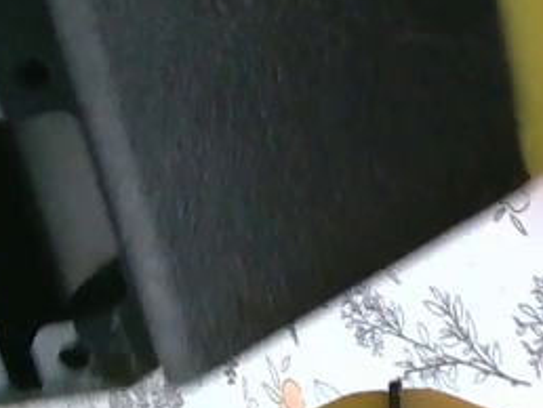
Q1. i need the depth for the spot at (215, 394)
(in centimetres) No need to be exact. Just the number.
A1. 28

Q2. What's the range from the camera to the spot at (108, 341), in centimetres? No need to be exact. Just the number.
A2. 8

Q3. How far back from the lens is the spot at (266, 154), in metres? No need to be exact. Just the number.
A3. 0.06

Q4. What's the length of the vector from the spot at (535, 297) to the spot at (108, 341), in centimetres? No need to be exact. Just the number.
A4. 10

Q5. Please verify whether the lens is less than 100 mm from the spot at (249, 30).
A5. Yes

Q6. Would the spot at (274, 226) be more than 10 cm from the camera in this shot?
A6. No

